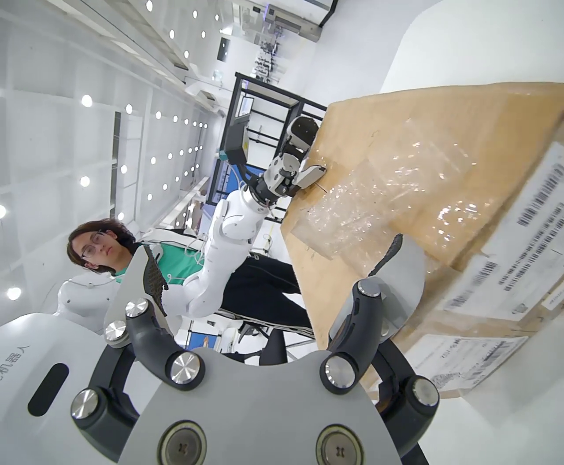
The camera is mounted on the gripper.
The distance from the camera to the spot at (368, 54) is 1.979 meters.
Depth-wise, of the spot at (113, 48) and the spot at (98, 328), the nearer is the spot at (98, 328).
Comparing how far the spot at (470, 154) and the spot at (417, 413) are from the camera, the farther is the spot at (470, 154).
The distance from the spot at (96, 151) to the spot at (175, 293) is 4.581 meters.
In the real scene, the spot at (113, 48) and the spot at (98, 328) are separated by 5.009 meters, point to point.
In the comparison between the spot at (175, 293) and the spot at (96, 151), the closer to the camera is the spot at (175, 293).
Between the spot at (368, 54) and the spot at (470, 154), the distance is 2.677 meters.
